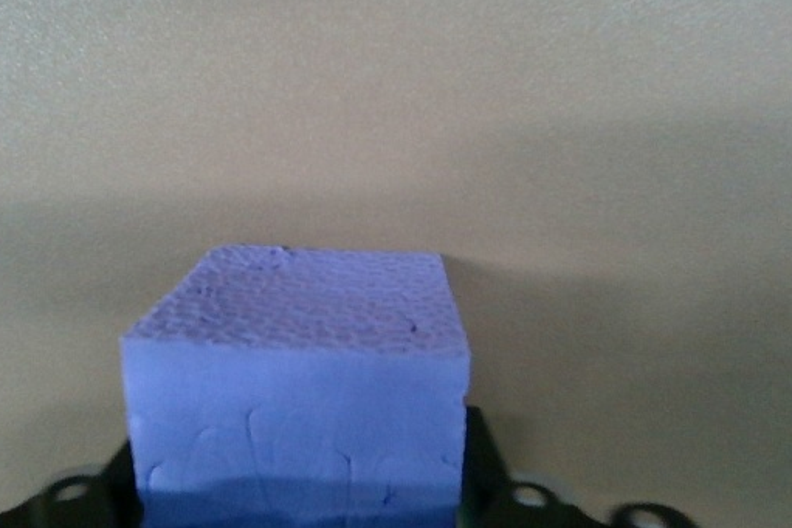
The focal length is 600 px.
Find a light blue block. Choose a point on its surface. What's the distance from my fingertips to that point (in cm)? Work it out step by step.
Where the fingertips would meet: pixel (317, 447), depth: about 16.4 cm
Light blue block: pixel (296, 377), depth: about 10.3 cm
Forward = object depth - fingertip depth = 10.3 - 16.4 = -6.1 cm
Right of the fingertips: about 0.0 cm
Down from the fingertips: about -3.5 cm
Straight-line distance = sqrt(forward^2 + right^2 + down^2) = sqrt((-6.1)^2 + 0.0^2 + (-3.5)^2) = 7.0 cm
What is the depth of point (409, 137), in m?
0.15
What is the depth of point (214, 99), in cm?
14.7
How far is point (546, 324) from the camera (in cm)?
15.5
